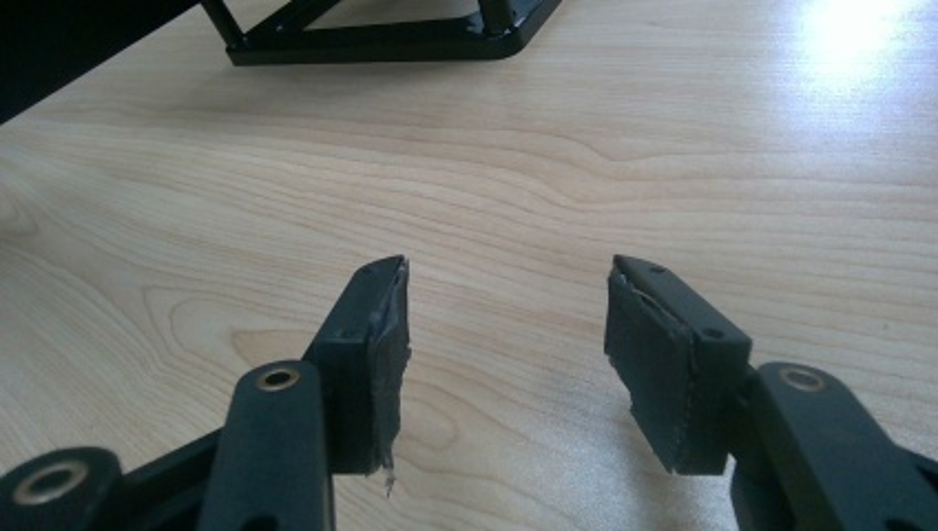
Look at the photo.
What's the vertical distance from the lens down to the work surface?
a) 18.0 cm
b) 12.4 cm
b
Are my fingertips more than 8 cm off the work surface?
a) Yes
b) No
b
